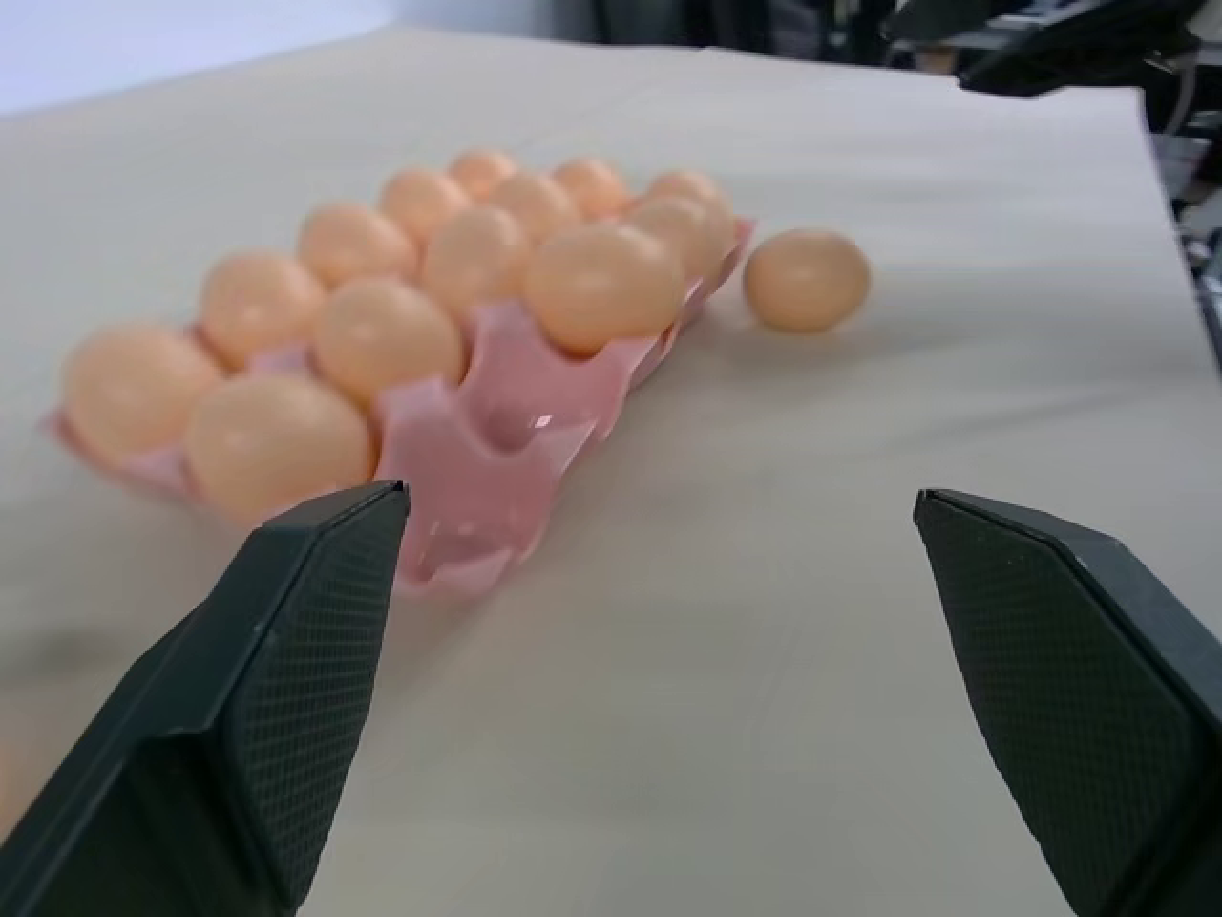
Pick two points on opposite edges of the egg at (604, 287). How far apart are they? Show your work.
True size ~ 3.4 cm
Edges: (585, 225), (619, 337)
Size in the image = sqrt((619 - 585)**2 + (337 - 225)**2) = 117 px
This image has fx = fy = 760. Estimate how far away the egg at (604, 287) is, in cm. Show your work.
Distance from the camera = focal length * true size / size in the image = 760 * 3.4 / 117 = 22.1 cm
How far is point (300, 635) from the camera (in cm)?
6.8
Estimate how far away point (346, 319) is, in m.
0.180
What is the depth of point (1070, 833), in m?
0.071
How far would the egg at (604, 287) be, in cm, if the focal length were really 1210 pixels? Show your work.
Distance from the camera = focal length * true size / size in the image = 1210 * 3.4 / 117 = 35.2 cm
